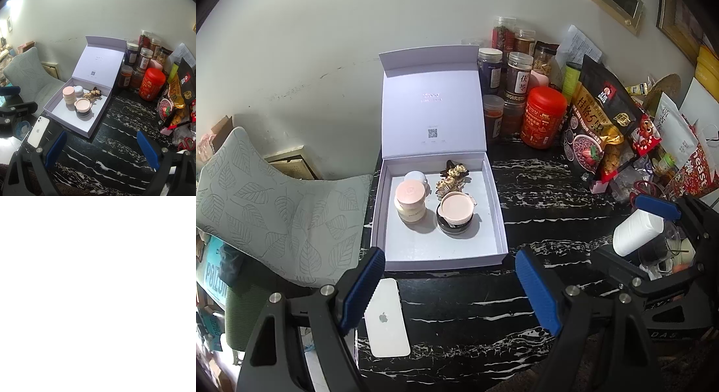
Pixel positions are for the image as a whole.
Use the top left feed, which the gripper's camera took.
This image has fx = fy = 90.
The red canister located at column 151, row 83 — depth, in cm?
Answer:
35.9 centimetres
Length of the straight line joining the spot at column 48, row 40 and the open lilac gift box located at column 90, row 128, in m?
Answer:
0.932 metres
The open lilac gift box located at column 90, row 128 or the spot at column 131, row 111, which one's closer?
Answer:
the open lilac gift box located at column 90, row 128
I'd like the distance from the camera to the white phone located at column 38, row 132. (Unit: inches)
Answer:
12.8 inches
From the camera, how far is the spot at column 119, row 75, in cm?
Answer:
49.7 centimetres
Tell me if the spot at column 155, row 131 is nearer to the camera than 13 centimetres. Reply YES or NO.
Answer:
NO
